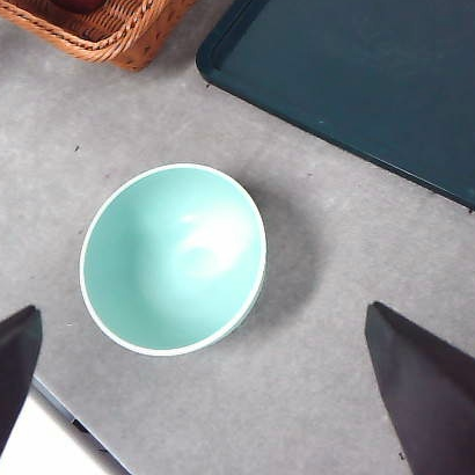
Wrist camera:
the dark tray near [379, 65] distance along gripper axis - 28.7 cm
the teal bowl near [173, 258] distance from fingertips - 25.2 cm
wrist-cam gripper alignment to the dark tray - right: 12.8 cm, up: 2.2 cm
